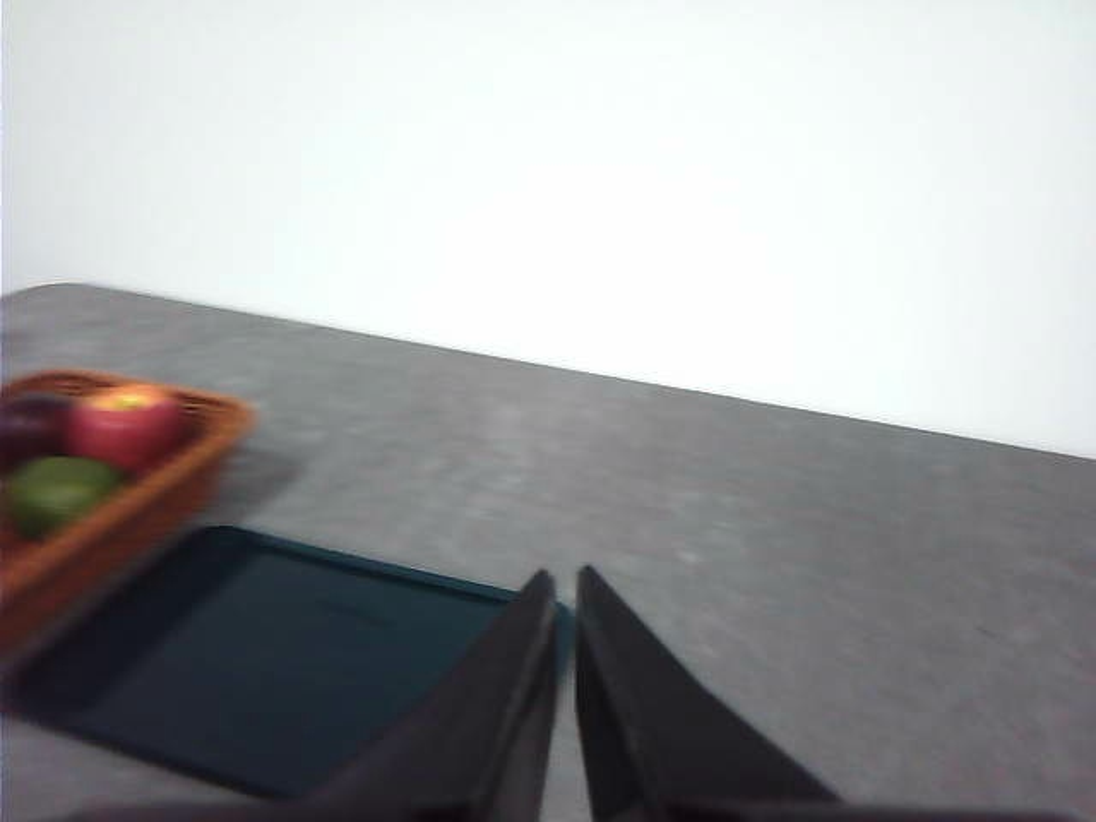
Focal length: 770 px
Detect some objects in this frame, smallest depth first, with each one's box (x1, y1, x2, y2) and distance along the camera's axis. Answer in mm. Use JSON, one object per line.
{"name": "orange basket", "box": [0, 370, 253, 651], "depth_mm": 401}
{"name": "dark green tray", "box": [9, 527, 514, 798], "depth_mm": 420}
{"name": "red apple", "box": [67, 384, 187, 473], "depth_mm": 502}
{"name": "dark purple vegetable", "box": [0, 392, 74, 473], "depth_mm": 513}

